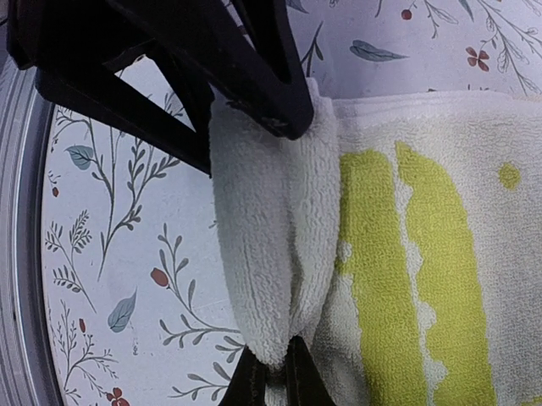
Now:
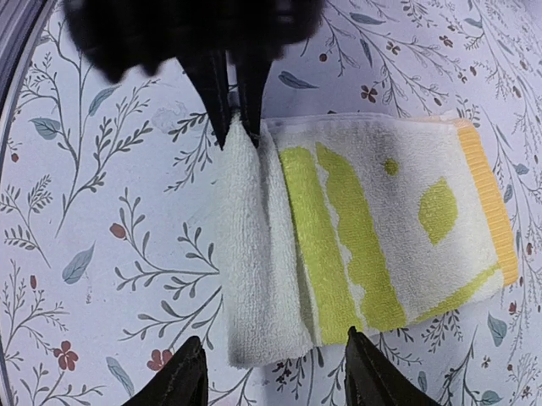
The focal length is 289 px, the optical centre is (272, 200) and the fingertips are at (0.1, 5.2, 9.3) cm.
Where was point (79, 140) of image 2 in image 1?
[112, 168]
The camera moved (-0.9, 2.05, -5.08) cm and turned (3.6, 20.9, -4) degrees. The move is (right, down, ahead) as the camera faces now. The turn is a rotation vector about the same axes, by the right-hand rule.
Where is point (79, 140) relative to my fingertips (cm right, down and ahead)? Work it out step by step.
Match in image 1: (112, 168)
Lens distortion: too large to triangulate
Depth ≈ 15.3 cm
Right of the camera ≈ -12.3 cm
Down from the camera ≈ -3.8 cm
Offset = (right, down, depth) − fingertips = (-12.3, -3.8, 15.3) − (0.1, 5.2, 9.3) = (-12.4, -9.0, 6.0) cm
Would the fingertips close on that exact spot? no
